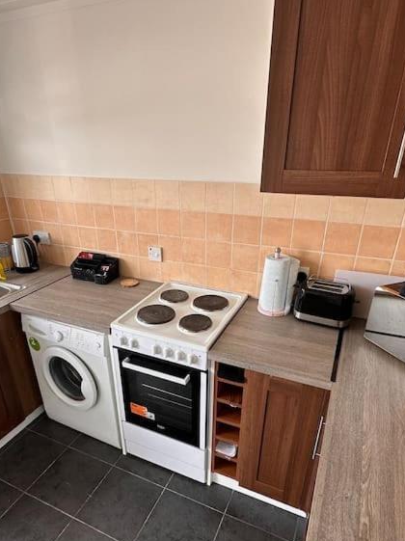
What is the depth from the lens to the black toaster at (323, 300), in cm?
158.2
